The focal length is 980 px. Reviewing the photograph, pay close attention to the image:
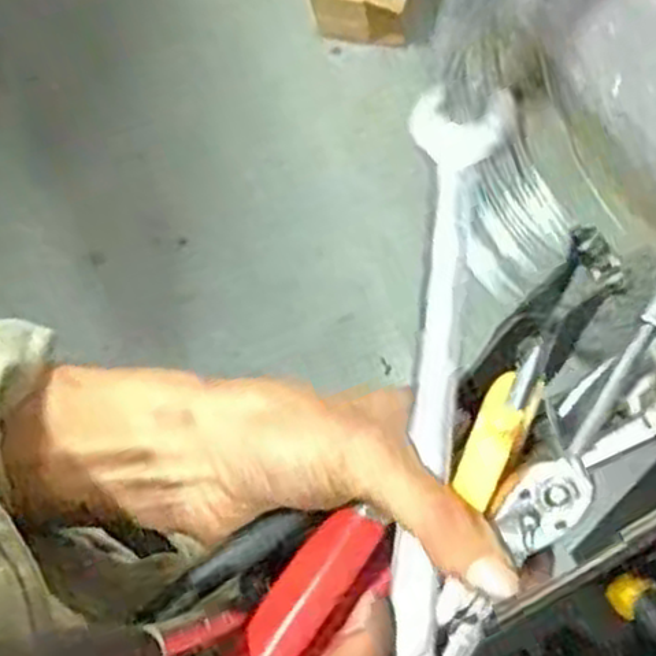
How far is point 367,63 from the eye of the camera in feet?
6.084

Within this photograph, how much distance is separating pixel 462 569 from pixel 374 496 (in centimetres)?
3.6

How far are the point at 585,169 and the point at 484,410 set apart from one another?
1.501 meters

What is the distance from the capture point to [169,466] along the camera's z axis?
35.2 centimetres

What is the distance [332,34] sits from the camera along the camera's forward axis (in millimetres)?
1835

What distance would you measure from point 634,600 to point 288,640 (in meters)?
0.321

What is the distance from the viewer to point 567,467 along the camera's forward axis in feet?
0.999

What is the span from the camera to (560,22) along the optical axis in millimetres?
1619

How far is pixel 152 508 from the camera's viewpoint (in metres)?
0.359

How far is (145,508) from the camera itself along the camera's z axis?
0.359m

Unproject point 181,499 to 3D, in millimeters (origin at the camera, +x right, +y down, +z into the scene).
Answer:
(-52, 62, 355)

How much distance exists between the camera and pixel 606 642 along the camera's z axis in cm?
55.9

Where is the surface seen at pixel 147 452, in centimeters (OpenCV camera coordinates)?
(-6.3, 4.5, 35.3)

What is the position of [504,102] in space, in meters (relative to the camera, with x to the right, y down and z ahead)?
(0.323, -0.407, 1.795)

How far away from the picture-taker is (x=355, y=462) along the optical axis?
31.6 cm
